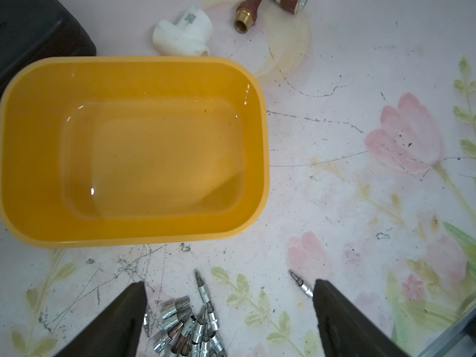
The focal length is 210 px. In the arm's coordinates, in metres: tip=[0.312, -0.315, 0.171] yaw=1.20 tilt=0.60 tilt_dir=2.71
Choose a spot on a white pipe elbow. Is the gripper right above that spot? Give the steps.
White pipe elbow: at (181, 31)
Where the gripper would land: (224, 240)
Error right in the image ~ -0.050 m
Error up in the image ~ 0.222 m
Image right, in the arm's axes = (cos(yaw), sin(yaw)) = (cos(1.20), sin(1.20)) = (0.362, 0.932)
Image up, in the arm's axes = (-sin(yaw), cos(yaw)) = (-0.932, 0.362)
Move = error right * image right + error up * image up = -0.050 * (0.362, 0.932) + 0.222 * (-0.932, 0.362) = (-0.225, 0.034) m
Goal = tip + move = (0.312, -0.315) + (-0.225, 0.034) = (0.087, -0.281) m
Distance to move = sqrt((-0.225)**2 + 0.034**2) = 0.228 m
Lined up (within 0.02 m)? 0.228 >= 0.02, so no
